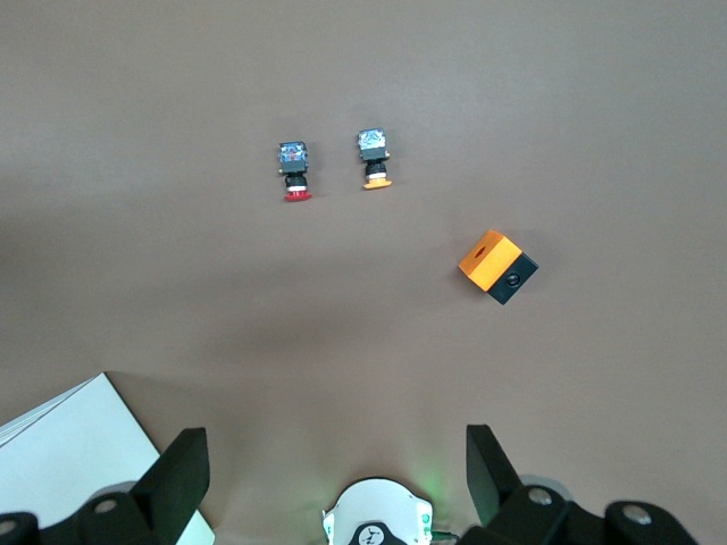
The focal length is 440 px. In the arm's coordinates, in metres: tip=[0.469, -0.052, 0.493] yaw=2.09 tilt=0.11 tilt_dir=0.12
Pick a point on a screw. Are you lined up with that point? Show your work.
Screw: pixel (632, 511)
Where the gripper would land: (369, 242)
Error right in the image ≈ 0.071 m
Error up in the image ≈ 0.020 m (measured parallel to the ground, though from here the point appears below the landing spot)
Image right, in the arm's axes = (cos(yaw), sin(yaw)) = (cos(2.09), sin(2.09)) = (-0.496, 0.868)
Image up, in the arm's axes = (-sin(yaw), cos(yaw)) = (-0.868, -0.496)
Move = error right · image right + error up · image up = 0.071 · (-0.496, 0.868) + 0.020 · (-0.868, -0.496) = (-0.053, 0.052) m
Goal = tip + move = (0.469, -0.052) + (-0.053, 0.052) = (0.416, 0.000) m
Distance to move = √((-0.053)² + 0.052²) = 0.074 m
Lined up (within 0.02 m)? 0.074 ≥ 0.02, so no
